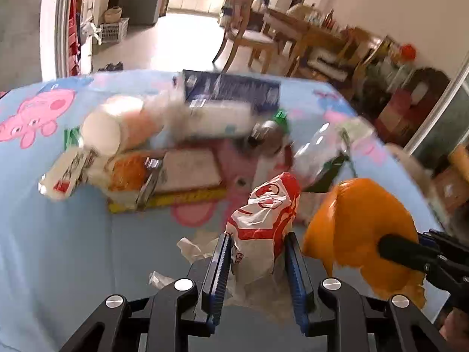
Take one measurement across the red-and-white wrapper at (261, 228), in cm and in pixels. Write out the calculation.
Actual size ≈ 2.6 cm
Opposite edges: (230, 216), (284, 237)
Size in the image = sqrt((284 - 230)^2 + (237 - 216)^2) = 58 px
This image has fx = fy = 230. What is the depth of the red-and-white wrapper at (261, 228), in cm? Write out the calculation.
Depth = focal length * actual size / size in the image = 230 * 2.6 / 58 = 10.3 cm
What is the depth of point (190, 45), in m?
2.525
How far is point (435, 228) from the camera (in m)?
0.364
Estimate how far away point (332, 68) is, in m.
1.850
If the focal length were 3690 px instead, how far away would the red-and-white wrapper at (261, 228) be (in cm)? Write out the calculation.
Depth = focal length * actual size / size in the image = 3690 * 2.6 / 58 = 165.4 cm
